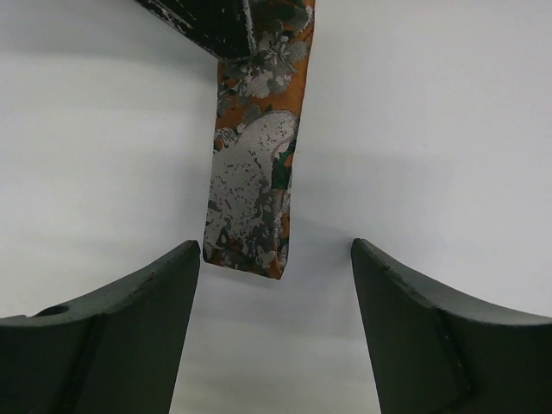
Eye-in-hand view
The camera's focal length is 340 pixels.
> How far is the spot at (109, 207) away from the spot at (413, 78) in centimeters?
I get 14.8 cm.
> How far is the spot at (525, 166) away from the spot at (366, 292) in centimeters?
I get 7.7 cm.
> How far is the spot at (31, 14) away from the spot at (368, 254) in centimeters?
I get 17.4 cm.
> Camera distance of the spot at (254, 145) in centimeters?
I'd say 12.5 cm.
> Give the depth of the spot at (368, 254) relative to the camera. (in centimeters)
It's 12.9 cm away.
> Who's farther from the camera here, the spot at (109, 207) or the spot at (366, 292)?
The spot at (109, 207), it's more distant.
